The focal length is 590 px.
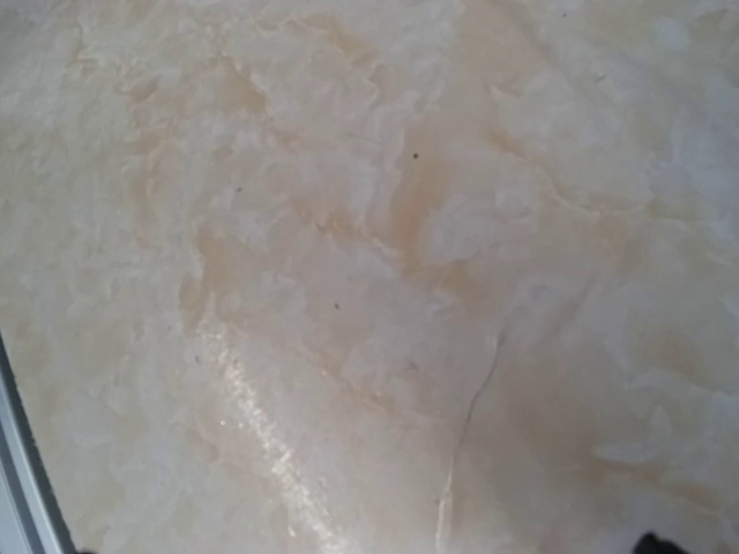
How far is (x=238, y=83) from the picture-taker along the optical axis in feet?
0.917

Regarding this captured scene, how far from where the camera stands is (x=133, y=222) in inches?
10.83

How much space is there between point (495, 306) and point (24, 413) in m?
0.230

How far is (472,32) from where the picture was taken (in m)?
0.243

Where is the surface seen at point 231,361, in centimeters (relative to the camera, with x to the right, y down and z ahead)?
(-5.3, 3.4, 23.3)

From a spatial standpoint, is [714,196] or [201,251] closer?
[714,196]

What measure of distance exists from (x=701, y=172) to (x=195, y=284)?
20.7cm

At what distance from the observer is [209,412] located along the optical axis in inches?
9.04

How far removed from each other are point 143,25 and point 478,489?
0.310m

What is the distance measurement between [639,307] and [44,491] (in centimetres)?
26.5

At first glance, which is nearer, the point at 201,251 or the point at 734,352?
the point at 734,352

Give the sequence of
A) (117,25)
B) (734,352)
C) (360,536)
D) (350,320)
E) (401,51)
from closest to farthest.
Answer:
(734,352) → (360,536) → (350,320) → (401,51) → (117,25)

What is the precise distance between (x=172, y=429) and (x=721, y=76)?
10.26 inches

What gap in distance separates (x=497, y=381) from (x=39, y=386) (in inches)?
8.56

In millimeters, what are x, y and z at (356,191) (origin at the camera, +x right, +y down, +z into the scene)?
(-3, -35, 238)

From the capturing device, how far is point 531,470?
0.184 m

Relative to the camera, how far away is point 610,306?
0.626 ft

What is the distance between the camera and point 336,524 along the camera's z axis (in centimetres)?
20.0

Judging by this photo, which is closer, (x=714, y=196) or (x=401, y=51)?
(x=714, y=196)

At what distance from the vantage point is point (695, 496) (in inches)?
6.45

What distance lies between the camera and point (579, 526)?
17.3 centimetres

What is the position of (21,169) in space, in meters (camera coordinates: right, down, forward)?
(-0.207, -0.066, 0.323)

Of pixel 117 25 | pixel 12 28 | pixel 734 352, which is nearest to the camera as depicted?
pixel 734 352
